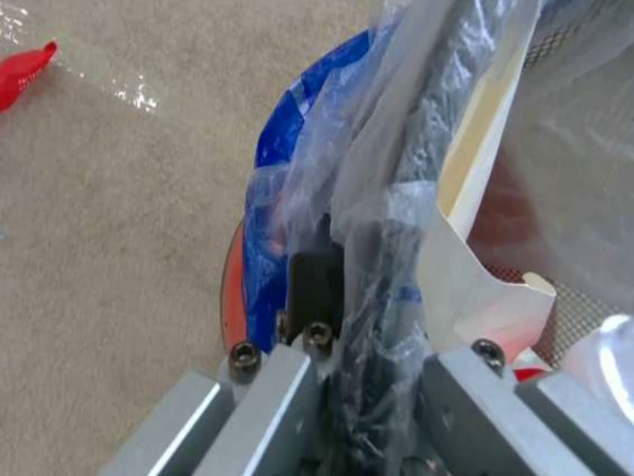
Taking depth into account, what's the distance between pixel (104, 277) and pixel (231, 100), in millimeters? 249 millimeters
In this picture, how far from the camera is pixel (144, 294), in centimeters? 40.1 centimeters
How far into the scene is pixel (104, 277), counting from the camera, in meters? 0.388 meters
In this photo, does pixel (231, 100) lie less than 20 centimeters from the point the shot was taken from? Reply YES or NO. NO
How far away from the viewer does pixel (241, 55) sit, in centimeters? 55.2 centimeters
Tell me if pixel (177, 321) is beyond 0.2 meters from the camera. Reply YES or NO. YES
